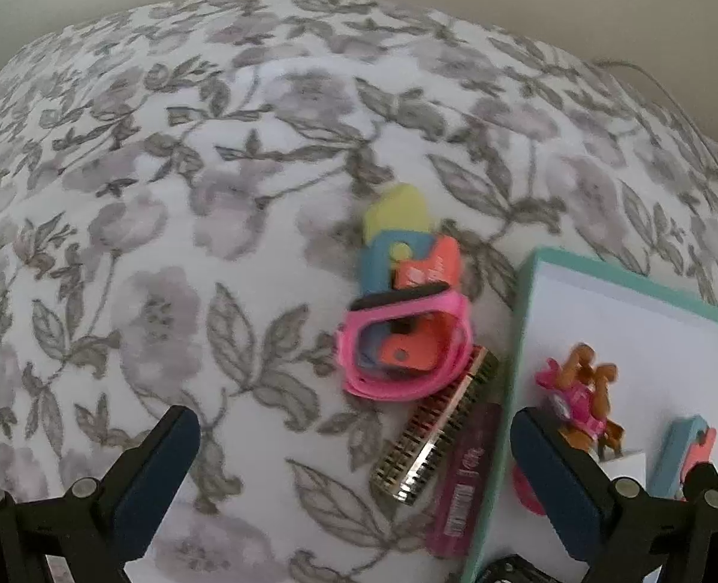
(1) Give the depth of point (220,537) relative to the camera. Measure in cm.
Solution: 15.0
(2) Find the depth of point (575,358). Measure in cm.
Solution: 15.9
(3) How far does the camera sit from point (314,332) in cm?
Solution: 19.0
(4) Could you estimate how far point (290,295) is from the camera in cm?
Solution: 19.6
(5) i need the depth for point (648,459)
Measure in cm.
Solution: 15.9
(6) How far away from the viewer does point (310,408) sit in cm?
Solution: 17.7
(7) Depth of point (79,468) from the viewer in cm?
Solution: 15.6
